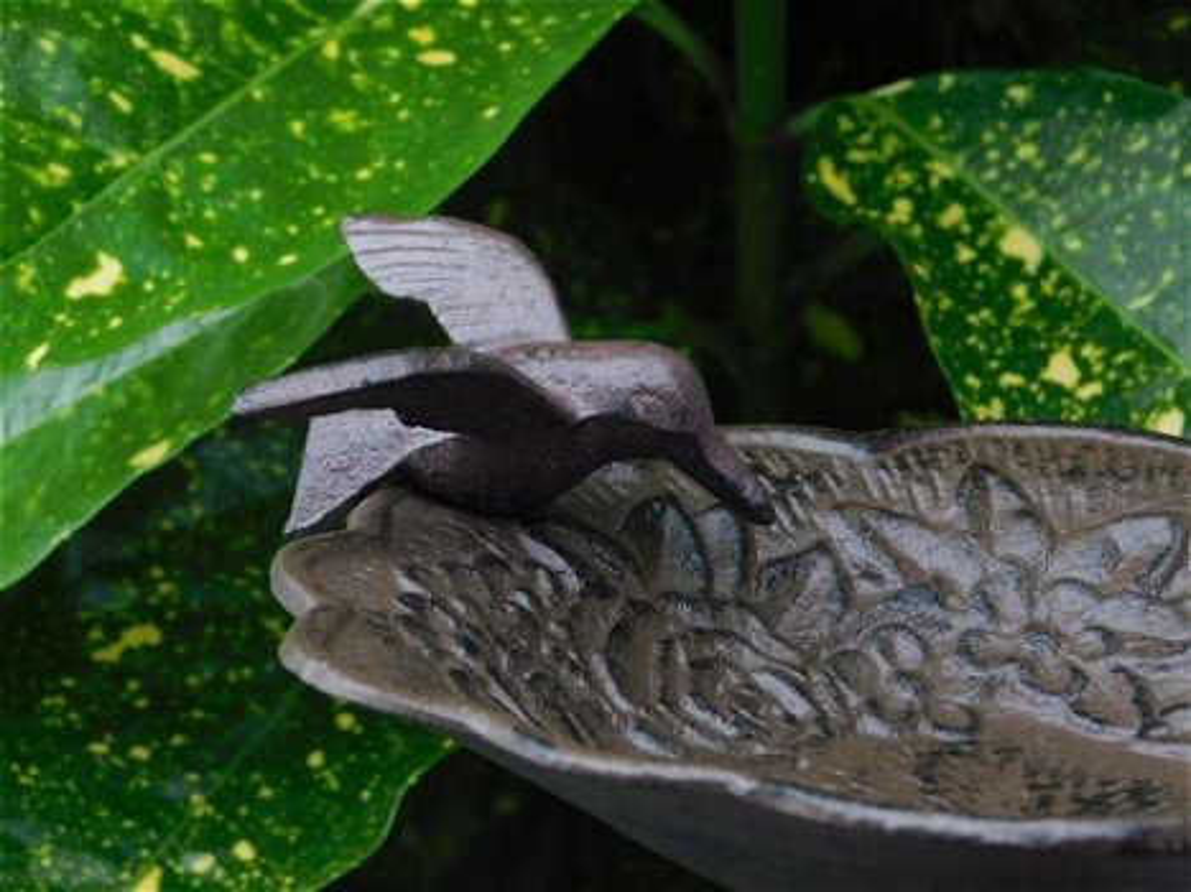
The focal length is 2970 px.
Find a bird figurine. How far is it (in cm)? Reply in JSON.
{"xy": [490, 391], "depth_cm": 49.1}
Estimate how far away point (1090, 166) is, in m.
0.677
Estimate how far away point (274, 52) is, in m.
0.611
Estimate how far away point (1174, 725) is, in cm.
52.7
